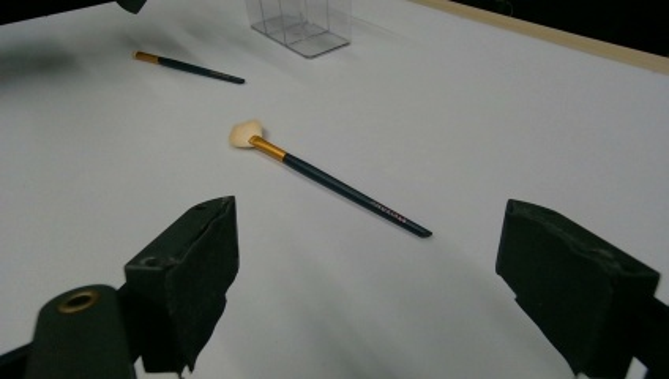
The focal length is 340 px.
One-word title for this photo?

Brushes

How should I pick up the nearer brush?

grip the handle, not the bristles

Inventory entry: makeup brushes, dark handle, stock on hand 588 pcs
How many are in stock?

588 pcs

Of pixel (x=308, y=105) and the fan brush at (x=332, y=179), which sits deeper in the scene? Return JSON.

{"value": "pixel (x=308, y=105)"}

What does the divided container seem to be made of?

clear plastic

